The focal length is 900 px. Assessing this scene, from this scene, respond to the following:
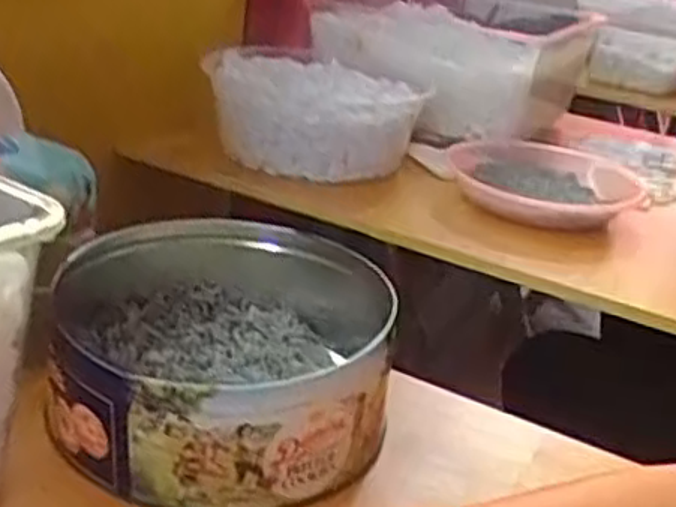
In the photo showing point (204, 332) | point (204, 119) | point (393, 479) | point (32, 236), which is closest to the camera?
point (32, 236)

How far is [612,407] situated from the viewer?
0.98 meters

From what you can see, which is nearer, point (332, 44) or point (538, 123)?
point (332, 44)

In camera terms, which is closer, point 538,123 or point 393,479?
point 393,479

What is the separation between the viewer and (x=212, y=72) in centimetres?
91.2

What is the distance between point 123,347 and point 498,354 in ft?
2.40

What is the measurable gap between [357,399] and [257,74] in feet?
1.68

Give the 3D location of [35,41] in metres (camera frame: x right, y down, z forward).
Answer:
(-0.312, -0.219, 0.917)

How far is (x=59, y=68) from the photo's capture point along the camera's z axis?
0.92 m

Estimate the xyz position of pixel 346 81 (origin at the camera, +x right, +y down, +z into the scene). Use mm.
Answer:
(9, -176, 923)

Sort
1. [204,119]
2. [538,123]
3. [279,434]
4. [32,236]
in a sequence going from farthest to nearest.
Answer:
[538,123], [204,119], [279,434], [32,236]

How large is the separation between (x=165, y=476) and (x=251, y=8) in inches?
31.50

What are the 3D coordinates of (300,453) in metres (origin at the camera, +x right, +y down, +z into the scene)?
(-0.018, 0.095, 0.425)

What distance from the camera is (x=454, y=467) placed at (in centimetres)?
49.0

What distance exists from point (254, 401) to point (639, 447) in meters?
0.73

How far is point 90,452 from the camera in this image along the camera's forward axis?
43.0 centimetres

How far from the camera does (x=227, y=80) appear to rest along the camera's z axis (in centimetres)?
90.2

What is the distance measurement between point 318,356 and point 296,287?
56mm

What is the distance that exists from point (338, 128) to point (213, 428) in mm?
518

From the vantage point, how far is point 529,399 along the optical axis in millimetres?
995

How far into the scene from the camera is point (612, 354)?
0.90 meters

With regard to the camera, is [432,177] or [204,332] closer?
[204,332]

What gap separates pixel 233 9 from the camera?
1041 mm
